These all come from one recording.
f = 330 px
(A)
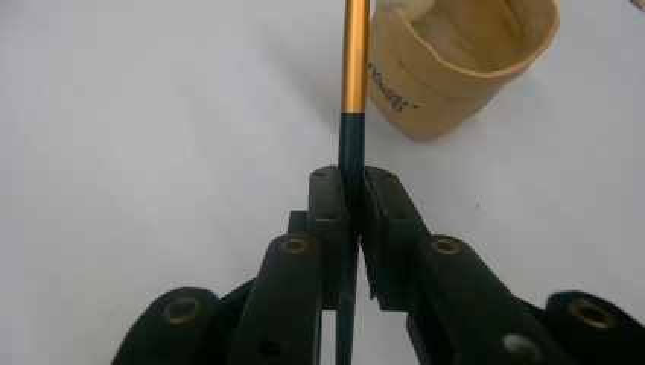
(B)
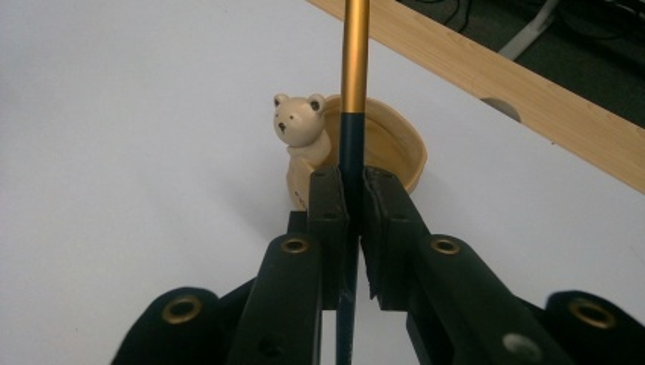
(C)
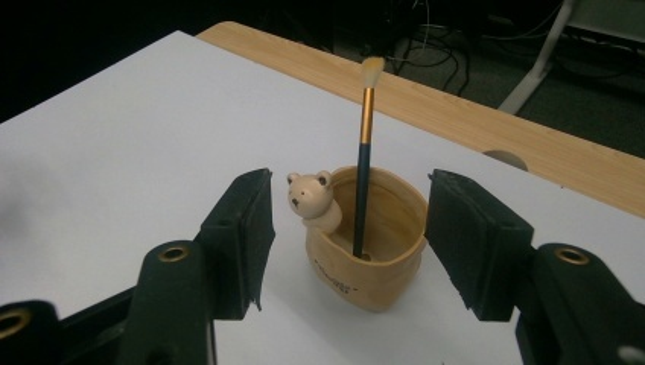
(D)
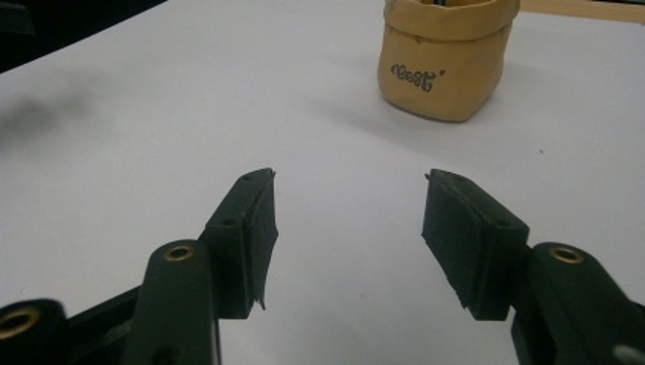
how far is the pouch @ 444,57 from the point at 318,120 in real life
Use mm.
100 millimetres

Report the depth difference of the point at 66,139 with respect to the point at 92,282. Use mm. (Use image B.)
57 millimetres

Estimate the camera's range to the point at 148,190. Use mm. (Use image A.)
201 millimetres

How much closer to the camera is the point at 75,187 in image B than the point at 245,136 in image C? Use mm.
117 millimetres

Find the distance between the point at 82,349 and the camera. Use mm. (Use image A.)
180 millimetres

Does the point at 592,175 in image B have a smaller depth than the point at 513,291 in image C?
No

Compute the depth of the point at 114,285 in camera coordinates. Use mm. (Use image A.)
188 millimetres

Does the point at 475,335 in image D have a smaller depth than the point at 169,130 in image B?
Yes

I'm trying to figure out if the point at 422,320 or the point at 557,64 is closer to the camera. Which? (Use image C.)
The point at 422,320

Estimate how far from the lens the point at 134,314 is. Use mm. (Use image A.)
185 millimetres

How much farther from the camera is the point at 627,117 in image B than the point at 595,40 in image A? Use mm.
962 millimetres

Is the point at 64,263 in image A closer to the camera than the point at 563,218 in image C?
Yes

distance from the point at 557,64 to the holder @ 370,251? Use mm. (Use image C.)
1717 millimetres

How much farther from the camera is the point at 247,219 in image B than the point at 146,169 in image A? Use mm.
43 millimetres

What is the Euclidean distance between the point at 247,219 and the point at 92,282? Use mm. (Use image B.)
111 millimetres

